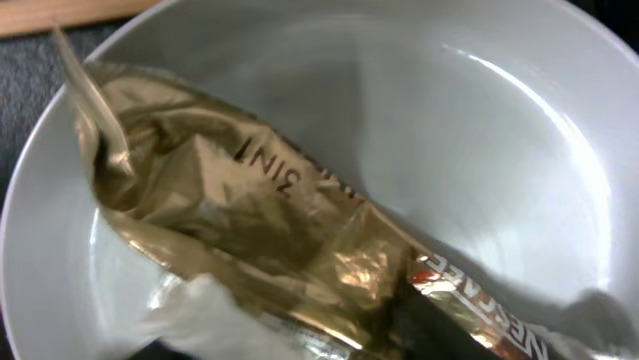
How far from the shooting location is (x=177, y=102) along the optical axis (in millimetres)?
73

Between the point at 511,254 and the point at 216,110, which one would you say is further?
the point at 511,254

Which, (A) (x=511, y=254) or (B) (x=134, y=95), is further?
(A) (x=511, y=254)

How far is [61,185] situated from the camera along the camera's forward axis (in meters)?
0.089

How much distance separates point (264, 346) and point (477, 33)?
0.092m

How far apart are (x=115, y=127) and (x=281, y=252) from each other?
46mm

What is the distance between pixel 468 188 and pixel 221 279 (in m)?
0.073

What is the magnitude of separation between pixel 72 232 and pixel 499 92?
0.128m

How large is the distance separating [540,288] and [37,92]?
16.3 centimetres

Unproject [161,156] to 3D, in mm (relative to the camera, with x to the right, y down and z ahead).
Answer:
(-36, -5, 74)

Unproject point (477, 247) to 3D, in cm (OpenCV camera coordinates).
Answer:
(5.0, 2.1, 10.0)

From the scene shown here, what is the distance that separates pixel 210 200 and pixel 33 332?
7.2 cm

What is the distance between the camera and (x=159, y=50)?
0.085 m

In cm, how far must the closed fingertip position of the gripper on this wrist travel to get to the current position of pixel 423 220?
4.0

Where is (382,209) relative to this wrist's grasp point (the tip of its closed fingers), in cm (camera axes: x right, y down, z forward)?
(2.0, -2.6, 0.3)

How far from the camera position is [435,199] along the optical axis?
9.7cm

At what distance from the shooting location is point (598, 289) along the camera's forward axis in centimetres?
9.9

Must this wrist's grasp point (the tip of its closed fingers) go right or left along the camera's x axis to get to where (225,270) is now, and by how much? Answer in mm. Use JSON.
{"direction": "left", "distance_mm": 21}

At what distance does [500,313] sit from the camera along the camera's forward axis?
0.084 m

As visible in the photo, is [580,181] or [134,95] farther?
[580,181]

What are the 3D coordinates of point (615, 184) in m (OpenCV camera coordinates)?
(0.081, 0.001, 0.087)

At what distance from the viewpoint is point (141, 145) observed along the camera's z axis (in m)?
0.072

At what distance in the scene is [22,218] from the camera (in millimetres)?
86

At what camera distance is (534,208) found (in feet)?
0.315
